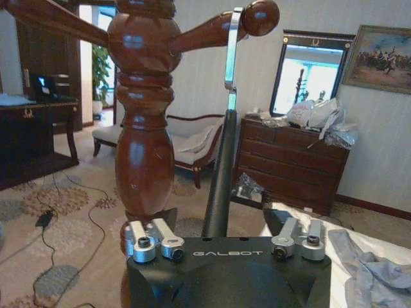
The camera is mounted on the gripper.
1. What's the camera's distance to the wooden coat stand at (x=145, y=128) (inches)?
12.4
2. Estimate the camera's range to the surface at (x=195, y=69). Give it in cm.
343.4
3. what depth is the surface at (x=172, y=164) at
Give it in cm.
35.1
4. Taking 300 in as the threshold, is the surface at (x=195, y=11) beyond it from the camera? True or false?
false
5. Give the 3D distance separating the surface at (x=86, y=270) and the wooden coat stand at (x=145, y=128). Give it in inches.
67.2
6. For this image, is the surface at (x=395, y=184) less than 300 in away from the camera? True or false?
true
